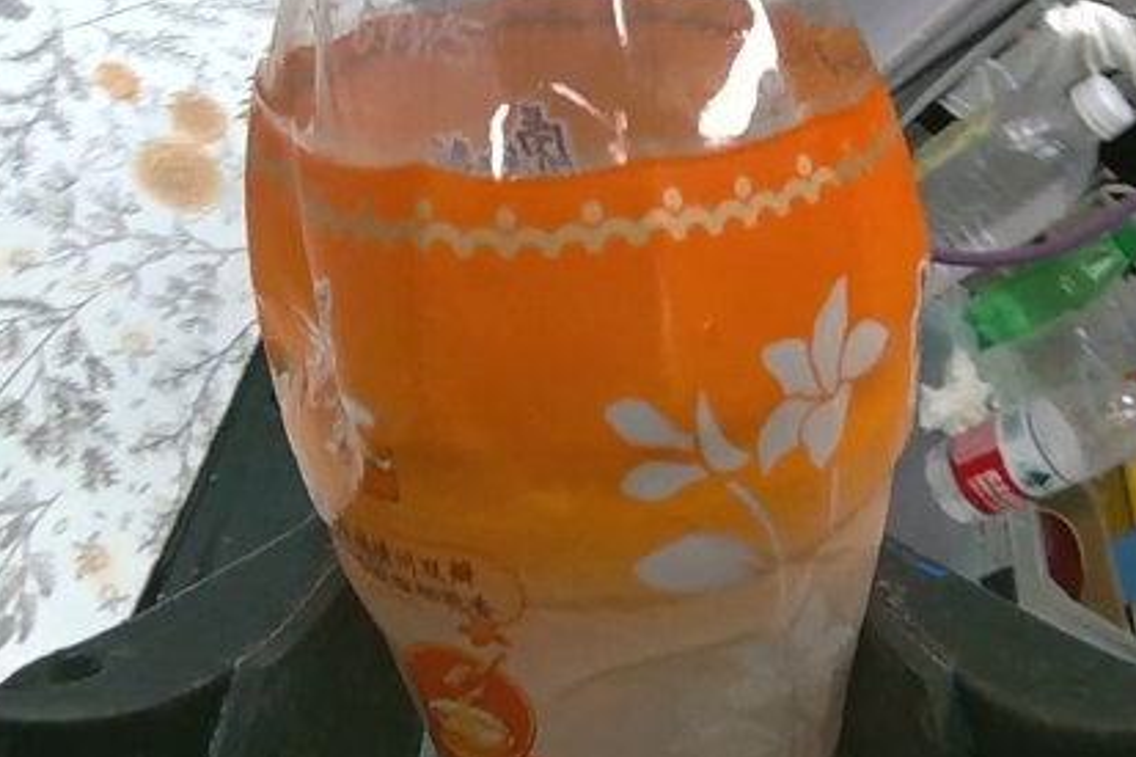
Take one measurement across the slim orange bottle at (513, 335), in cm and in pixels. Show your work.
True size ≈ 4.9 cm
Opposite edges: (265, 335), (911, 335)
Size in pixels = 911 - 265 = 646 px
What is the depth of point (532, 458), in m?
0.07
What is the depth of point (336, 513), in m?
0.08
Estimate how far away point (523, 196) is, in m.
0.07
